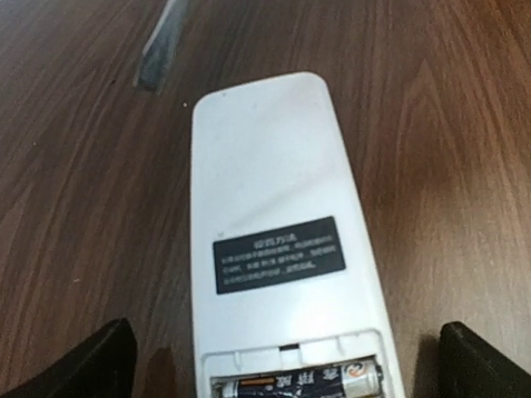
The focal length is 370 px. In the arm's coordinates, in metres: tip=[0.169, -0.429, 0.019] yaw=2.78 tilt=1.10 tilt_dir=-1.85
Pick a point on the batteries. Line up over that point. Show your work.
Batteries: at (301, 390)
Going straight down, the gripper lands at: (285, 347)
Error right in the image ≈ 0.005 m
Error up in the image ≈ -0.012 m
Image right, in the arm's axes = (cos(yaw), sin(yaw)) = (cos(2.78), sin(2.78)) = (-0.935, 0.354)
Image up, in the arm's axes = (-sin(yaw), cos(yaw)) = (-0.354, -0.935)
Move = error right × image right + error up × image up = 0.005 × (-0.935, 0.354) + (-0.012) × (-0.354, -0.935) = (0.000, 0.013) m
Target = tip + move = (0.169, -0.429) + (0.000, 0.013) = (0.169, -0.416) m
Distance to move = √(0.000² + 0.013²) = 0.013 m
Lined up to begin with (within 0.02 m)? 0.013 < 0.02, so yes
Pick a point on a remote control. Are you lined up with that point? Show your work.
Remote control: at (273, 198)
Going straight down, the gripper lands at: (285, 347)
Error right in the image ≈ -0.003 m
Error up in the image ≈ 0.044 m
Image right, in the arm's axes = (cos(yaw), sin(yaw)) = (cos(2.78), sin(2.78)) = (-0.935, 0.354)
Image up, in the arm's axes = (-sin(yaw), cos(yaw)) = (-0.354, -0.935)
Move = error right × image right + error up × image up = -0.003 × (-0.935, 0.354) + 0.044 × (-0.354, -0.935) = (-0.013, -0.042) m
Target = tip + move = (0.169, -0.429) + (-0.013, -0.042) = (0.156, -0.471) m
Distance to move = √((-0.013)² + (-0.042)²) = 0.044 m
Lined up (within 0.02 m)? 0.044 ≥ 0.02, so no
